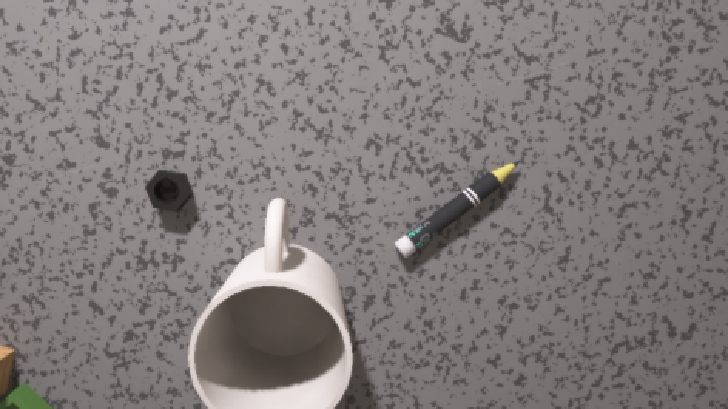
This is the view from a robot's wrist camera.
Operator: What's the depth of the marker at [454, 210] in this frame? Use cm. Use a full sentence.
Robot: Along the camera's viewing axis, the marker at [454, 210] is 32.7 cm out.
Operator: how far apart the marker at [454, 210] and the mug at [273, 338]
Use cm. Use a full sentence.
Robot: Taking depth into account, the marker at [454, 210] and the mug at [273, 338] are 15.4 cm apart.
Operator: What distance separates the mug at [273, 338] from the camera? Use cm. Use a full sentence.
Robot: In this image, the depth of the mug at [273, 338] is roughly 33.2 cm.
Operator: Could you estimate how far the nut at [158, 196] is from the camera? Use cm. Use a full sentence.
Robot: The nut at [158, 196] lies at roughly 31.0 cm from the camera.
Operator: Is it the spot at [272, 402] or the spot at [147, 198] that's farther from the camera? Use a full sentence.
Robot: Ranking the spot at [272, 402] and the spot at [147, 198] by depth, the farther comes out as the spot at [147, 198].
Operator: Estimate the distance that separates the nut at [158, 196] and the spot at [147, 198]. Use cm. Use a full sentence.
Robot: The nut at [158, 196] and the spot at [147, 198] sit about 1.4 cm from each other.
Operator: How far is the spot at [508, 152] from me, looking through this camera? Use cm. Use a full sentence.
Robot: From the viewpoint of this photo, the spot at [508, 152] is 34.0 cm away.
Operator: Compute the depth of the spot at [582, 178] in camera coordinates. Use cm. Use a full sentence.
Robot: The spot at [582, 178] lies at roughly 34.7 cm from the camera.
